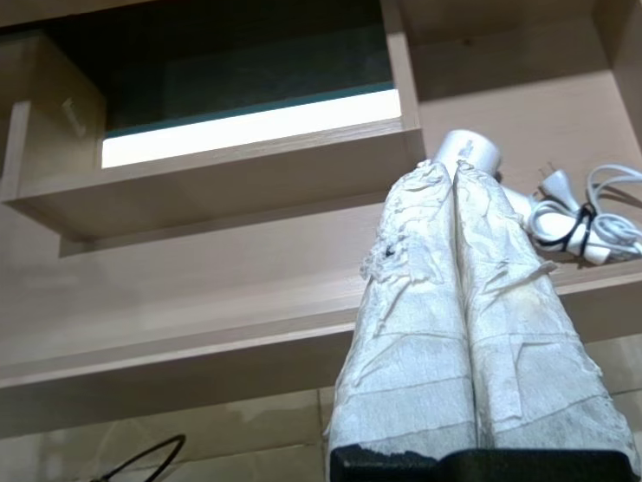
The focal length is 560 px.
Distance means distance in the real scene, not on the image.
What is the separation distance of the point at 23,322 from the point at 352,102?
0.443 meters

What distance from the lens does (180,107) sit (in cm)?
76.0

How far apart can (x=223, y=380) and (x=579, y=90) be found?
1.607ft

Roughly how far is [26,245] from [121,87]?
0.242 metres

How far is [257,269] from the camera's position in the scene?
616 mm

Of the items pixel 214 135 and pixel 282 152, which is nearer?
pixel 282 152

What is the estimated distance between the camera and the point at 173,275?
63.4 cm

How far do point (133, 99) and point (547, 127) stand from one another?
53.4 centimetres

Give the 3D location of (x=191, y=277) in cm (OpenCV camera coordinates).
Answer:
(-13.6, 3.9, 62.9)

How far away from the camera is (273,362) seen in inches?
16.82

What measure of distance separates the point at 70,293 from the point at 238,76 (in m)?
0.337

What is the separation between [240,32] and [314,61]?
122 millimetres

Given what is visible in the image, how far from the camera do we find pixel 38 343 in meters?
0.639

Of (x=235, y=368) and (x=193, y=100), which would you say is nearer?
(x=235, y=368)

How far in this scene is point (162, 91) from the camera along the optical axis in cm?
77.6

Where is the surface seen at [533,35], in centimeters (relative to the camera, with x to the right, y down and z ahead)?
(25.8, -25.0, 64.5)

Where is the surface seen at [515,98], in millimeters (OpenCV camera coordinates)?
(226, -166, 623)

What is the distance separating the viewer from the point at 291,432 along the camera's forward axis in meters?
0.771

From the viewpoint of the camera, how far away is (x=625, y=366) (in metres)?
0.718

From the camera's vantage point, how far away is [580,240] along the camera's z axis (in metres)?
0.508

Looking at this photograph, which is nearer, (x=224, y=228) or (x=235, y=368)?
(x=235, y=368)
